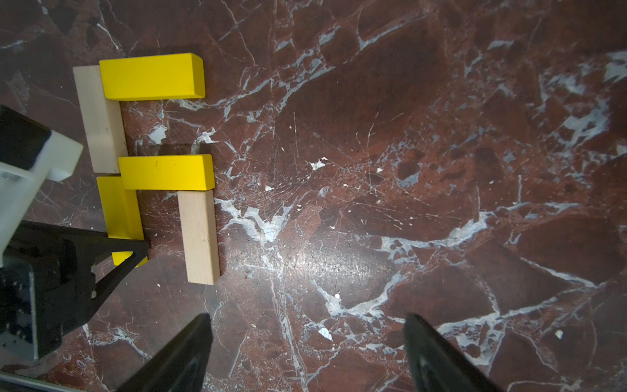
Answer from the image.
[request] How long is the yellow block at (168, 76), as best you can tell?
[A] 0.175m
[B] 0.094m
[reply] [B] 0.094m
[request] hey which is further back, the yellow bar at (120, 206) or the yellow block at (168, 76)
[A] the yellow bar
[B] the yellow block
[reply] [A] the yellow bar
